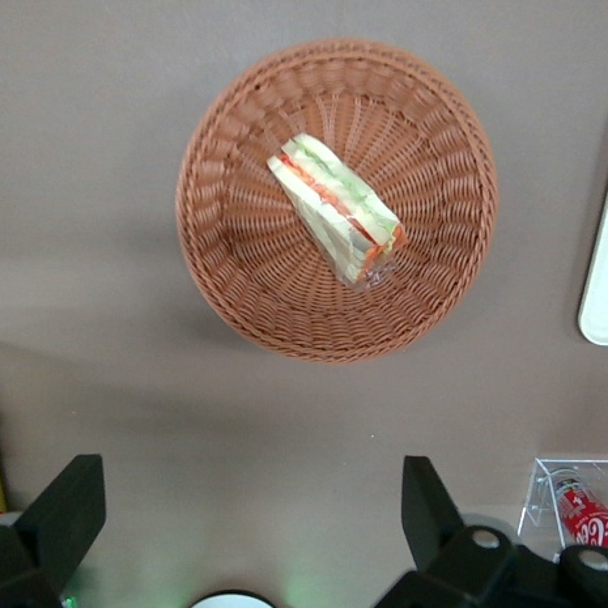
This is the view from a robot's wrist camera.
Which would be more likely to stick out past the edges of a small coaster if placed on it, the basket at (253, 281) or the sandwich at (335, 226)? The basket
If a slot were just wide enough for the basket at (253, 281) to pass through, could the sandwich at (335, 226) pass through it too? Yes
